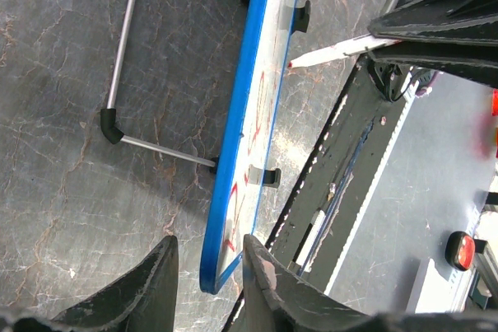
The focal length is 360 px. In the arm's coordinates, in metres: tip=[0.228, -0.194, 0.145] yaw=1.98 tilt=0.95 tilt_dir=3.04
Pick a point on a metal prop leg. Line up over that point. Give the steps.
Metal prop leg: pixel (112, 132)
Where the gripper would land: (105, 210)
Offset right in the picture ≈ 0.006 m
Offset up in the picture ≈ 0.057 m
Picture right, in the arm's axes = (cos(yaw), sin(yaw)) = (cos(1.98), sin(1.98)) = (-0.398, 0.917)
Picture up, in the arm's axes = (-sin(yaw), cos(yaw)) = (-0.917, -0.398)
Move = offset right × picture right + offset up × picture up = 0.006 × (-0.398, 0.917) + 0.057 × (-0.917, -0.398) = (-0.055, -0.017) m
Goal = tip + move = (0.228, -0.194) + (-0.055, -0.017) = (0.173, -0.211) m
Length of the move = √((-0.055)² + (-0.017)²) = 0.058 m
Lined up before the move (within 0.02 m)? 0.058 ≥ 0.02, so no
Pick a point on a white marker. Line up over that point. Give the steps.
White marker: pixel (357, 45)
Where the gripper would land: (105, 210)
Offset right in the picture ≈ 0.116 m
Offset up in the picture ≈ 0.103 m
Picture right, in the arm's axes = (cos(yaw), sin(yaw)) = (cos(1.98), sin(1.98)) = (-0.398, 0.917)
Picture up, in the arm's axes = (-sin(yaw), cos(yaw)) = (-0.917, -0.398)
Move = offset right × picture right + offset up × picture up = 0.116 × (-0.398, 0.917) + 0.103 × (-0.917, -0.398) = (-0.141, 0.065) m
Goal = tip + move = (0.228, -0.194) + (-0.141, 0.065) = (0.087, -0.129) m
Length of the move = √((-0.141)² + 0.065²) = 0.155 m
Lined up before the move (within 0.02 m)? 0.155 ≥ 0.02, so no
